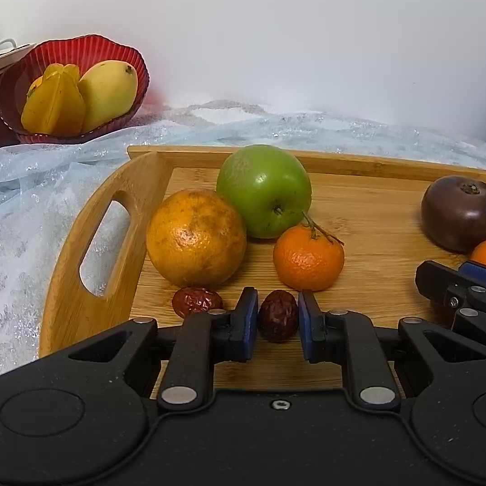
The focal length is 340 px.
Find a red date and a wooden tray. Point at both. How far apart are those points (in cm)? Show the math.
Red date: at (279, 324), depth ≈ 14.2 cm
Wooden tray: at (68, 292), depth ≈ 13.6 cm
Difference in the image plane ≈ 10.1 cm
Depth difference = 14.2 - 13.6 = 0.6 cm
Total distance = √(difference in the image plane² + depth difference²) = √(10.1² + 0.6²) = 10.1 cm
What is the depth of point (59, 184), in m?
0.262
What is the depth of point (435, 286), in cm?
16.0
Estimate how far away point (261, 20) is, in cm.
49.4
